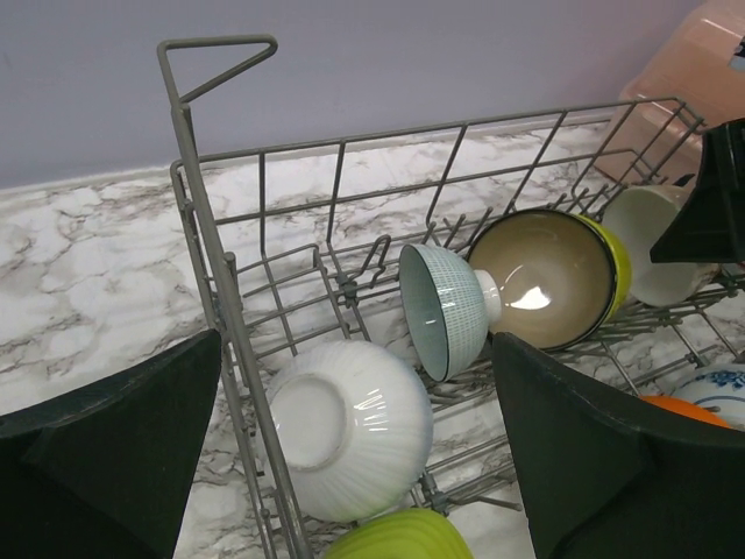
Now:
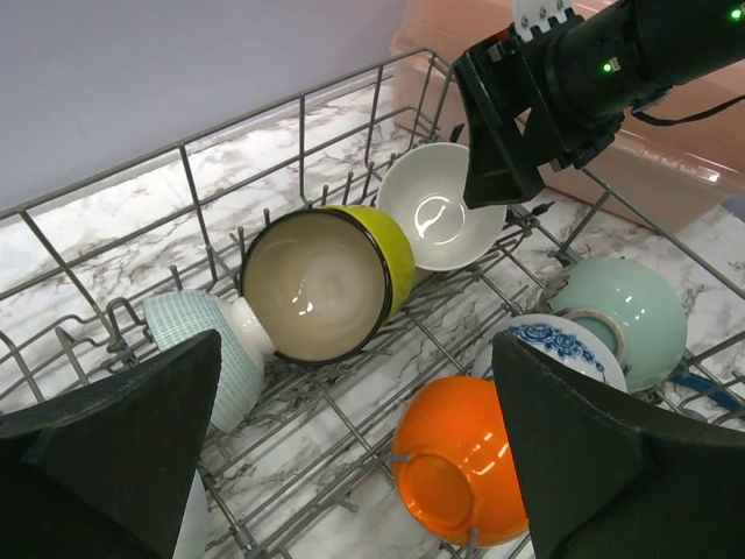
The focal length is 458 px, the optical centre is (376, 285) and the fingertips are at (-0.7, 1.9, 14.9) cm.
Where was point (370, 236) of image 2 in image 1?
[607, 247]
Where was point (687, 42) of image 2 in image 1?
out of view
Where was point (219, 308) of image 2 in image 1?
[471, 269]
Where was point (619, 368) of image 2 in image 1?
out of view
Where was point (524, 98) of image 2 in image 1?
out of view
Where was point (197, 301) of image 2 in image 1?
[454, 257]
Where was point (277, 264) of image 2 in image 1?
[498, 253]
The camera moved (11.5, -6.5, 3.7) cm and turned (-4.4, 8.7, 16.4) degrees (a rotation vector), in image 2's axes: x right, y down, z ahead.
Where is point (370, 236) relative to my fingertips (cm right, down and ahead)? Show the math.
Match in image 1: (607, 247)
Lens distortion: small
With the camera's turn undone = (607, 247) rotated by (4.4, -8.7, -16.4) degrees = (505, 163)
Disparity in x = 505 - 370 = 135 px
Pixels from centre = 505 - 376 = 129 px
Depth = (focal length × move right - pixels from centre × move ahead) / disparity = (458 × 11.5 - 129 × 3.7) / 135 = (5267 - 477.3) / 135 = 4789.7 / 135 = 35.5 cm
Right of the camera = (x - centre x) × depth / focal length = (370 - 376) × 35.5 / 458 = -0.5 cm
Down from the camera = (y - centre y) × depth / focal length = (236 - 285) × 35.5 / 458 = -3.8 cm
Offset = (right, down, depth) - fingertips = (-0.5, -3.8, 35.5) - (-0.7, 1.9, 14.9) = (0.2, -5.7, 20.6) cm
Would the fingertips close on that exact spot? no
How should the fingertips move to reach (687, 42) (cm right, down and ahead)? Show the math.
Match in image 1: out of view, so can't triangulate
Depth by eye ≈ 21.5 cm
Right of the camera ≈ 14.8 cm
Down from the camera ≈ -11.6 cm
Offset = (right, down, depth) - fingertips = (14.8, -11.6, 21.5) - (-0.7, 1.9, 14.9) = (15.5, -13.5, 6.6) cm
Would the fingertips close on that exact spot? no
